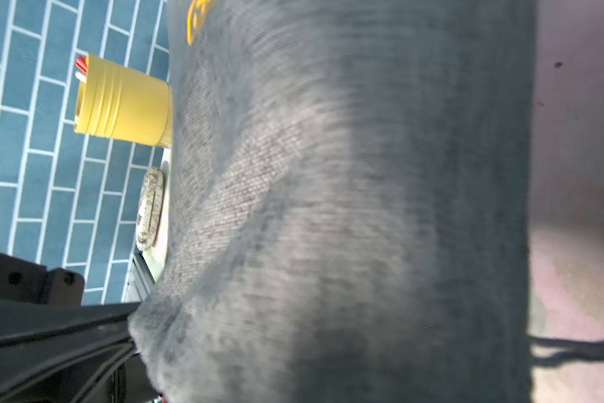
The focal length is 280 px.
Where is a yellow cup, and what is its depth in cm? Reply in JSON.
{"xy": [124, 100], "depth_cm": 41.9}
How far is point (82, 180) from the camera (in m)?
0.57
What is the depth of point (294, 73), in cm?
5.4
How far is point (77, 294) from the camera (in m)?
0.14
